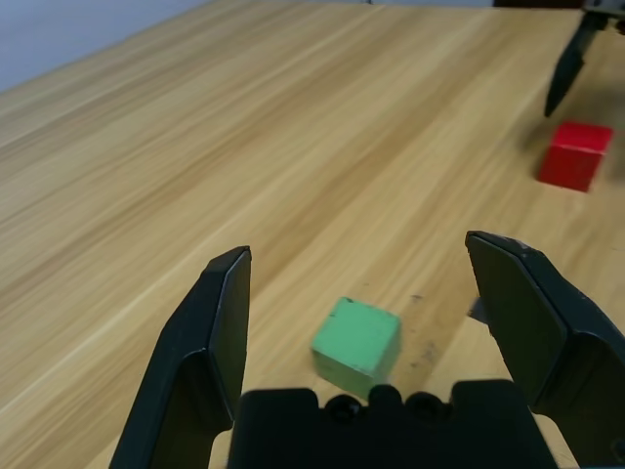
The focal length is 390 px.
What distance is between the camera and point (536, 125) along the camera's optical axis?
38.9cm

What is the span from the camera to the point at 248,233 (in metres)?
0.342

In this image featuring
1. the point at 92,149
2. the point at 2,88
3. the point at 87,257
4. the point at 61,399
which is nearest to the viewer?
the point at 61,399

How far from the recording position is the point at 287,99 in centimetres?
48.5

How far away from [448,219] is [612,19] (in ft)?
0.627

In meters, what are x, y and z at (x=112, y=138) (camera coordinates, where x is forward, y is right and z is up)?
(0.464, -0.242, 0.120)

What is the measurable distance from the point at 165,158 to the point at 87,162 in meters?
0.095

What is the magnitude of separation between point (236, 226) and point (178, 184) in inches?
3.61

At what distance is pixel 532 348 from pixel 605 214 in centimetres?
28.6

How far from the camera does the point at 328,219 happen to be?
0.344 meters

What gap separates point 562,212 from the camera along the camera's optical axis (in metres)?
0.311

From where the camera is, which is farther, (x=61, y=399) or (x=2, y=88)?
(x=2, y=88)

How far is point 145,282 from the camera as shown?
307 mm

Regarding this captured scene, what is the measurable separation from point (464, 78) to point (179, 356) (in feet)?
1.632

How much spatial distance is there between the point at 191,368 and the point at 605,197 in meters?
0.362

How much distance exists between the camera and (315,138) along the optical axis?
0.424 meters

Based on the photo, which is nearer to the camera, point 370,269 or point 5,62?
point 370,269

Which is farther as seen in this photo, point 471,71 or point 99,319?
point 471,71

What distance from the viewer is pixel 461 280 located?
10.97 inches

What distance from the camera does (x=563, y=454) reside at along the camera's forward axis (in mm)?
182

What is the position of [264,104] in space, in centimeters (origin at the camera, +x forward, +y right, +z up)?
(48.1, -6.0, 16.6)

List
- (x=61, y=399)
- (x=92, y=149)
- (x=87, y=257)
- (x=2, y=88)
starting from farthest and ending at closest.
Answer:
(x=2, y=88) → (x=92, y=149) → (x=87, y=257) → (x=61, y=399)

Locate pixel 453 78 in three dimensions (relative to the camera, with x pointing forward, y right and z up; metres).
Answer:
(0.472, 0.175, 0.196)
